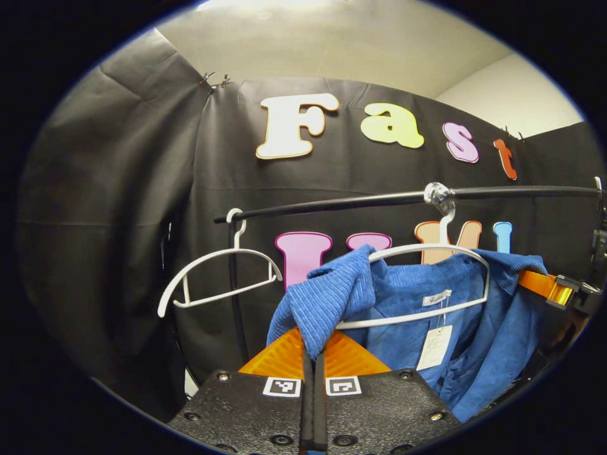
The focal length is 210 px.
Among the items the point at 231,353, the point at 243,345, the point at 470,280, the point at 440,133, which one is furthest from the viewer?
the point at 440,133

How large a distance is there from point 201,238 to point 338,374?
53.7 centimetres

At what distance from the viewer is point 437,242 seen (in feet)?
1.606

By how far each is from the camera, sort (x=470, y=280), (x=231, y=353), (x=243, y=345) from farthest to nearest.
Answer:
(x=231, y=353) > (x=243, y=345) > (x=470, y=280)

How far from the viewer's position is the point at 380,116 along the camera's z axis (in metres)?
0.564

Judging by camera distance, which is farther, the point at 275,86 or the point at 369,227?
the point at 275,86

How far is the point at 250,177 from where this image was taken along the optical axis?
0.551 meters

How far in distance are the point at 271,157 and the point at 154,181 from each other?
0.339m

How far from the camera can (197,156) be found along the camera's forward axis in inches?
21.40

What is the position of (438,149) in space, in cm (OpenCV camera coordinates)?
(46.8, -31.5, 54.4)

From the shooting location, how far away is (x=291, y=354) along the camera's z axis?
0.296 feet

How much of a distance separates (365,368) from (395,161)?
61.4 centimetres

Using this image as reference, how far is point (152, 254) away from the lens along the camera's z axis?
39.5 cm

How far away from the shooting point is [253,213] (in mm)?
354

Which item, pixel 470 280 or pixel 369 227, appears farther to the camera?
pixel 369 227

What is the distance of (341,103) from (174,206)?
0.653 meters

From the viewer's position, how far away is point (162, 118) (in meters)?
0.394

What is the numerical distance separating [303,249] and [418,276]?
0.333 metres

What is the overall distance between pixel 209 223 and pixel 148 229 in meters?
0.181

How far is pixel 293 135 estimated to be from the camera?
553 millimetres

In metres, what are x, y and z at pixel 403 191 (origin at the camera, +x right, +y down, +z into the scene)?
(0.287, -0.121, 0.527)

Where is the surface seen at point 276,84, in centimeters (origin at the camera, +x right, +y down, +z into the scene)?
(-11.6, -64.9, 61.1)

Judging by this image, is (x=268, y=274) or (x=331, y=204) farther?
(x=268, y=274)
